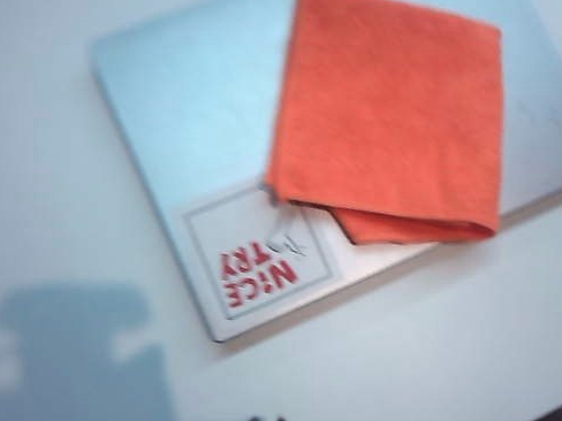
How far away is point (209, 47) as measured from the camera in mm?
388

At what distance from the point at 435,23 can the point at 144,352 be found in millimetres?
309

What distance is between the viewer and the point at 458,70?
1.215 feet

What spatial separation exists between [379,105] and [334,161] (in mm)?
54

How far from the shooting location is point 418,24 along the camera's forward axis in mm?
371

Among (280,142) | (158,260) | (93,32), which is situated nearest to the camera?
(280,142)

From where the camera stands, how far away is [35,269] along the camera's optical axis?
0.38 metres

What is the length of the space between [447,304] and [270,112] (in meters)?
0.19

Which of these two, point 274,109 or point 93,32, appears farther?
point 93,32

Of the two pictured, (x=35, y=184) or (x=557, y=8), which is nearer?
(x=35, y=184)

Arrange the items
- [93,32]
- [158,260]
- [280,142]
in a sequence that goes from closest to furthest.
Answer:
[280,142], [158,260], [93,32]

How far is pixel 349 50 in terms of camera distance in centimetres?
36.8

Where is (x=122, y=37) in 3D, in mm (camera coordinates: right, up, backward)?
(-112, 123, -387)

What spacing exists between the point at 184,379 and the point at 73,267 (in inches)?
4.35

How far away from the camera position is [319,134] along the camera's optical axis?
360 millimetres

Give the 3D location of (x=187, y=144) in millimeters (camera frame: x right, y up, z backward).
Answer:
(-65, 46, -374)

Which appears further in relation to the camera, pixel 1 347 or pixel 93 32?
pixel 93 32

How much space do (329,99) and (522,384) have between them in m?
0.25

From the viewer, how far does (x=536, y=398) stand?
0.36 meters

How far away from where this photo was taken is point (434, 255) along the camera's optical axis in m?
0.38

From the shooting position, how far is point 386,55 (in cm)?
37.0

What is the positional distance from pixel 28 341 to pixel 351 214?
9.28 inches

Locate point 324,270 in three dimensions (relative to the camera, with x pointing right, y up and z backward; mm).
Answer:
(30, -42, -359)
